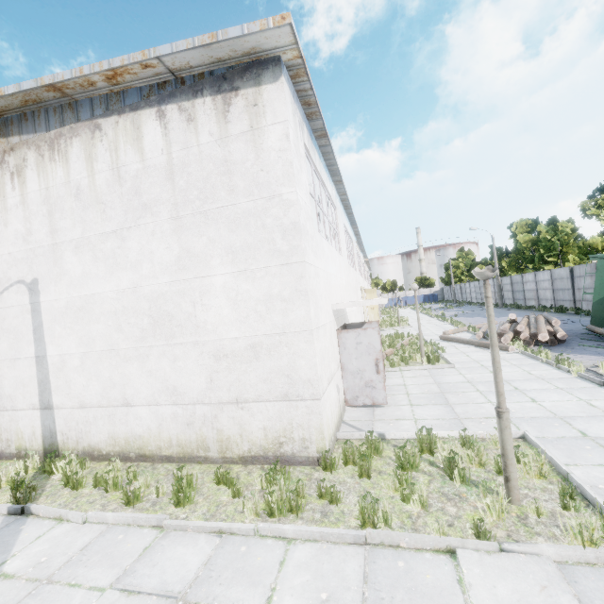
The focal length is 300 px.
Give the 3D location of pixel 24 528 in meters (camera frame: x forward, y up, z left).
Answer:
(4.95, -3.72, 4.55)

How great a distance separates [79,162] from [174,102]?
2773 mm

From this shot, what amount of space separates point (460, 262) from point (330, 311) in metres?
64.0

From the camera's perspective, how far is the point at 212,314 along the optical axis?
6312 millimetres

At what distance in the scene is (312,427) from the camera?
5820 mm

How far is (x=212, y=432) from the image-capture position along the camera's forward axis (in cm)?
636

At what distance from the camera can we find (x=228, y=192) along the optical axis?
6.17m

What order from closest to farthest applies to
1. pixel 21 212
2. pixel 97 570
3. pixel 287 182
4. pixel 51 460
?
pixel 97 570 → pixel 287 182 → pixel 51 460 → pixel 21 212

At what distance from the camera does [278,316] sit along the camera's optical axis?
5.95m

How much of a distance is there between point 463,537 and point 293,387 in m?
3.30

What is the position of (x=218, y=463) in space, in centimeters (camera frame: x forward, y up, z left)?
(634, -340, 175)

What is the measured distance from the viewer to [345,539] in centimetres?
388

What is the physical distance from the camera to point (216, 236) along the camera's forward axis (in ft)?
20.5

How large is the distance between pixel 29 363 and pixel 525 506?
10617 mm

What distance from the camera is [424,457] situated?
570 cm

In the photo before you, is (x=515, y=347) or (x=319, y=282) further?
(x=515, y=347)

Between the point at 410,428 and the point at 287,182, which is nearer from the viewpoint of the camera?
the point at 287,182

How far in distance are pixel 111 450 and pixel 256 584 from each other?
5.31 m

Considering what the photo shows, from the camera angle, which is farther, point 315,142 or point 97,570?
point 315,142

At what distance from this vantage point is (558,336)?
1308cm

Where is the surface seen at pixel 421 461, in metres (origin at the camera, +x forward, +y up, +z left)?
(5.25, -2.78, -2.07)

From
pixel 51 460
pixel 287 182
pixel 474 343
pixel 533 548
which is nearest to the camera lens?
pixel 533 548

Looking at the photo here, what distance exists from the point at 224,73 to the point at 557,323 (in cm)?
1732
